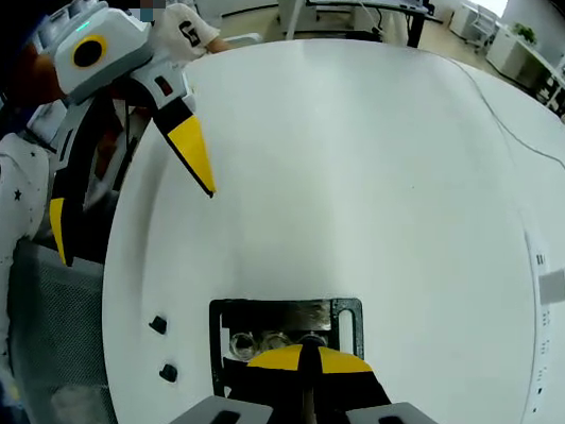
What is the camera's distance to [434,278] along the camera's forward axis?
0.564 ft

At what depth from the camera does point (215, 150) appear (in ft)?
0.89

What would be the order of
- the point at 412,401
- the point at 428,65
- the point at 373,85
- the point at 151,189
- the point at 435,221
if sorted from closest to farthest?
the point at 412,401 → the point at 435,221 → the point at 151,189 → the point at 373,85 → the point at 428,65

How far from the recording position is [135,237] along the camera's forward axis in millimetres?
240

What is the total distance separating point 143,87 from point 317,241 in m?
0.20

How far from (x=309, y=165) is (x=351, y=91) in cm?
15.1

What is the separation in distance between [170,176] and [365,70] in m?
0.34

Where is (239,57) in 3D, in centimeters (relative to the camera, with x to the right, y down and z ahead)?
(-9.6, -31.8, 37.9)

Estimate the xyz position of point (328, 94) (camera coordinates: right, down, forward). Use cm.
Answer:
(6.1, -17.1, 28.8)

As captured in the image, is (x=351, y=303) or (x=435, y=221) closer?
(x=351, y=303)

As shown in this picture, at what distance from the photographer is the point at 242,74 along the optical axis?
1.124 feet

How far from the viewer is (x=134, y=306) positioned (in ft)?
0.67

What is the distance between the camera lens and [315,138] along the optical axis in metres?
0.26

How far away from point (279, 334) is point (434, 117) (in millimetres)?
336

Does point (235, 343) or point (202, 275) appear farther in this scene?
point (202, 275)

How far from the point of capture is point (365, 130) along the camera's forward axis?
0.25 m

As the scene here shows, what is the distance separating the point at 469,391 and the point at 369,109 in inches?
14.40

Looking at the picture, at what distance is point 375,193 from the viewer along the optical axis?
0.22m

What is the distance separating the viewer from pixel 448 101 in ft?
0.87

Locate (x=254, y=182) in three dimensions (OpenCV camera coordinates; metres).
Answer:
(-0.030, -0.032, 0.241)

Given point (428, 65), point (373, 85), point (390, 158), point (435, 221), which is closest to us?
point (435, 221)

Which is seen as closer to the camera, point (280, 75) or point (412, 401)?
point (412, 401)

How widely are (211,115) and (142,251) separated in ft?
0.69
